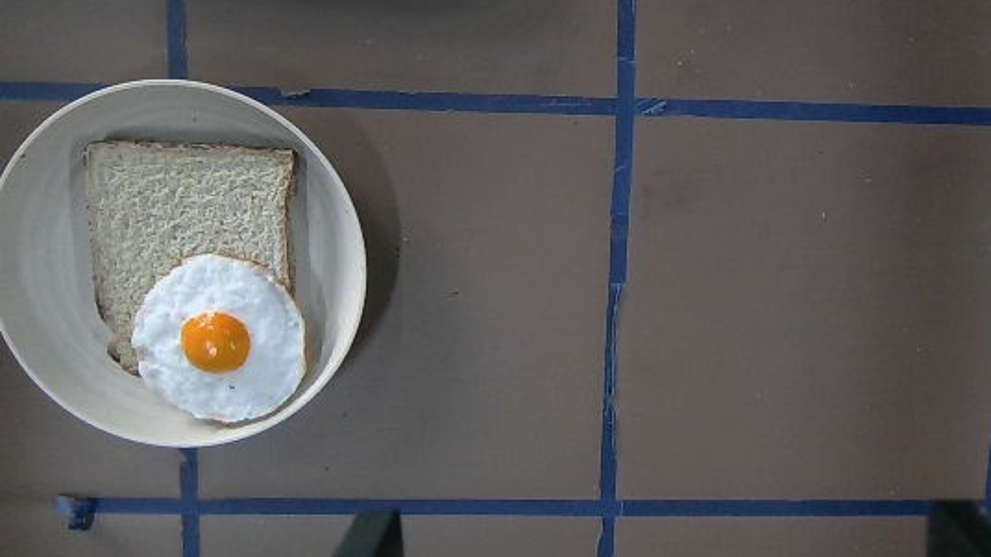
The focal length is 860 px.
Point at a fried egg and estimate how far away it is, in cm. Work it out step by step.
Pixel: (219, 328)
Edge pixels: (132, 337), (304, 337)
Span in pixels = 304 - 132 = 172 px
Real span ~ 9.2 cm
Distance from the camera = focal length * real span / span in pixels = 860 * 9.2 / 172 = 46.0 cm
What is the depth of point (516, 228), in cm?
49.2
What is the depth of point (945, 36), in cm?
49.1
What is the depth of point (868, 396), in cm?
51.8
